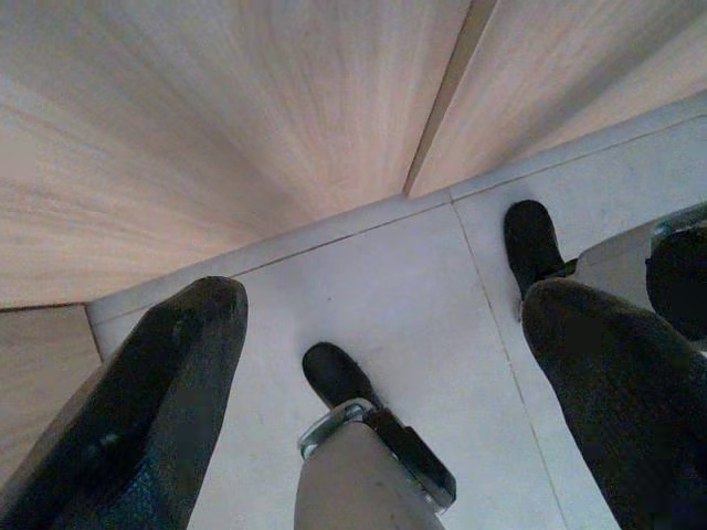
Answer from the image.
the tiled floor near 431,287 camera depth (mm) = 661
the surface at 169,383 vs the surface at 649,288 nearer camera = surface at 169,383
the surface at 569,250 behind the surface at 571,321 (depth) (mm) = 581
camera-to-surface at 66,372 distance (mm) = 564
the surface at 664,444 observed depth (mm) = 61
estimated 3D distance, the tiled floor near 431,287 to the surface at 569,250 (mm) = 216
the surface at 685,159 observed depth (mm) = 670
